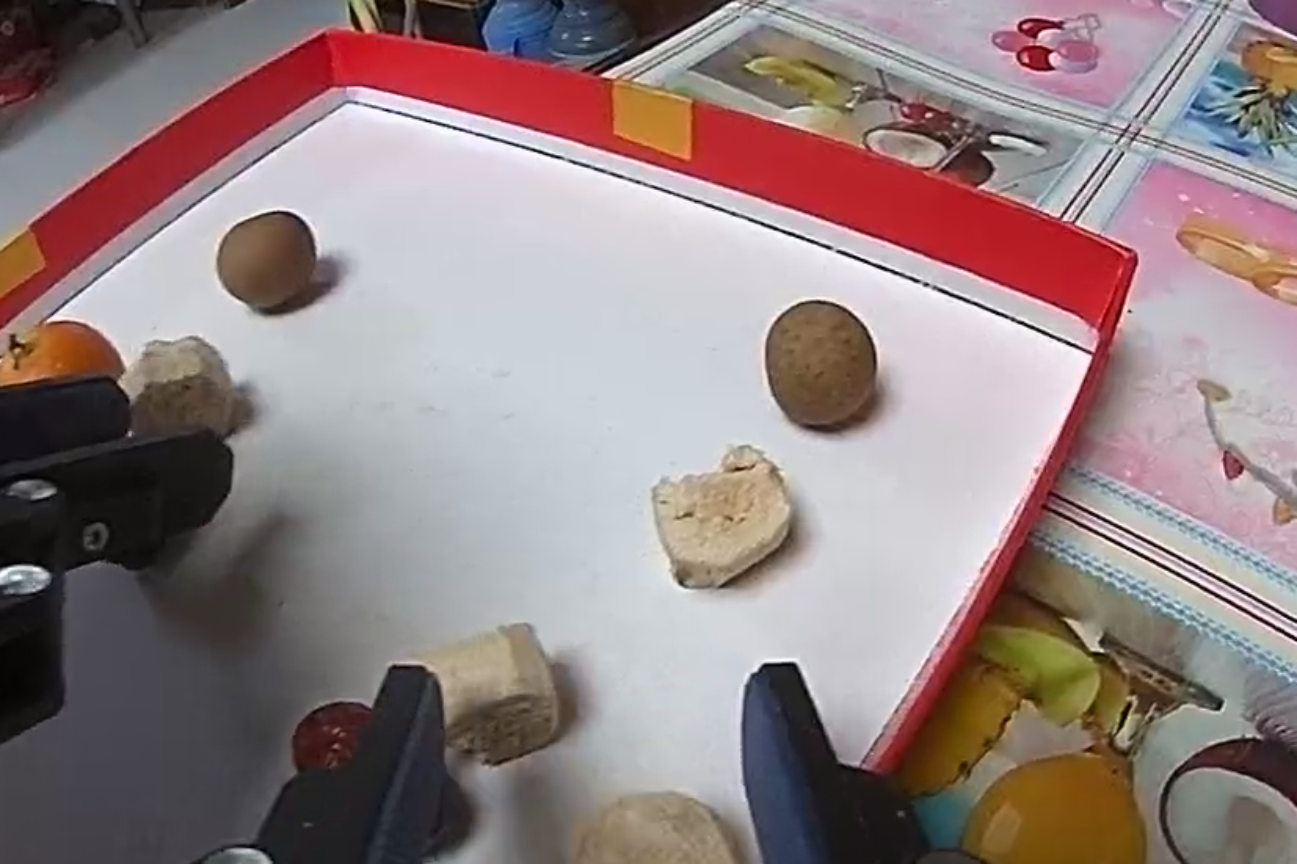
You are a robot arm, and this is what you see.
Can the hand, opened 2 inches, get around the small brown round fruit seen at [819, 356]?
Yes.

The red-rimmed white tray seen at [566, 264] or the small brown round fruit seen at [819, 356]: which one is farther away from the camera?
I'd go with the red-rimmed white tray.

